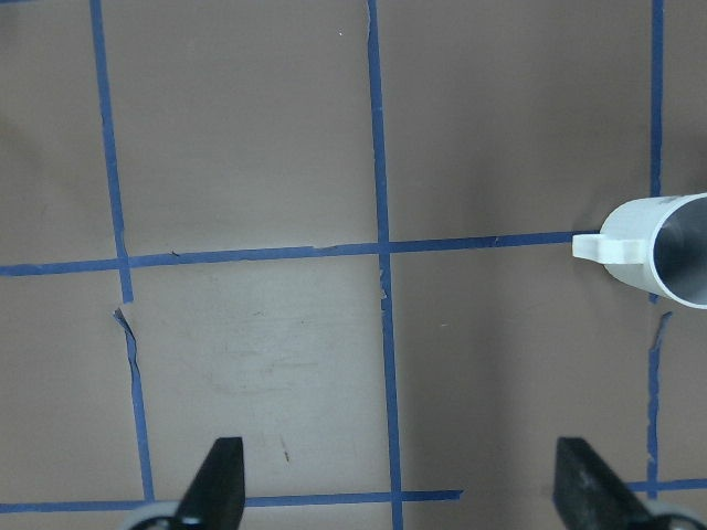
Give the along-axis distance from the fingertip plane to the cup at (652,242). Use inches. 8.1 in from the fingertips.
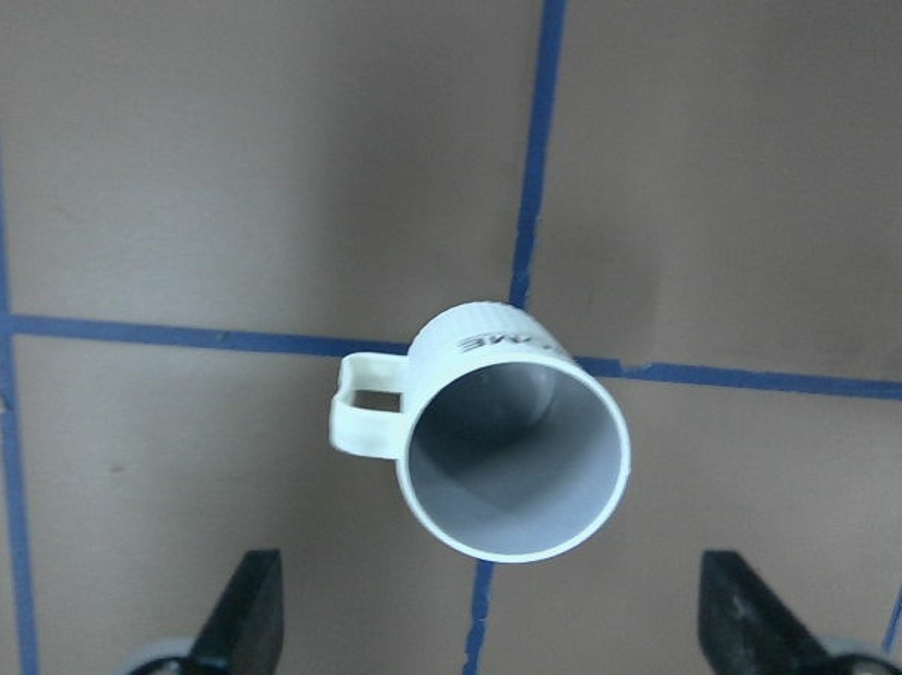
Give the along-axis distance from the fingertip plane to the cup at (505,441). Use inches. 7.7 in from the fingertips.
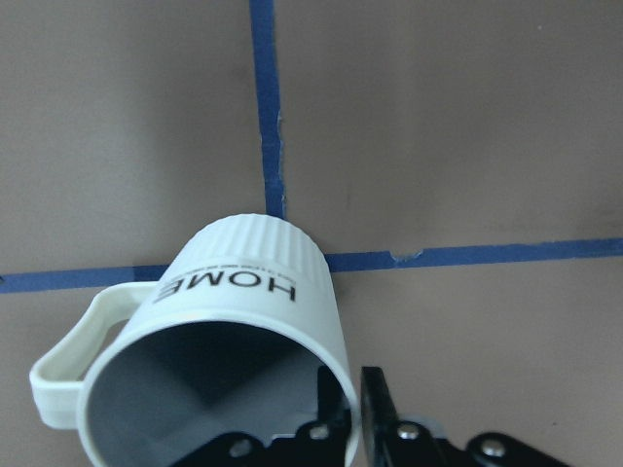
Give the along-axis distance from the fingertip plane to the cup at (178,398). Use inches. 0.5 in from the fingertips.
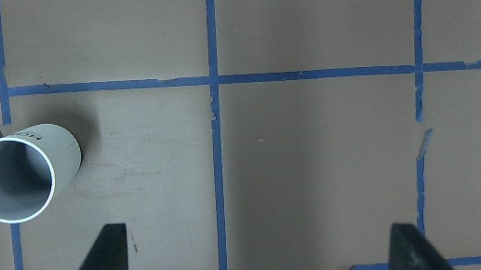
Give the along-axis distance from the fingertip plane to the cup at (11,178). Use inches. 11.9 in from the fingertips.
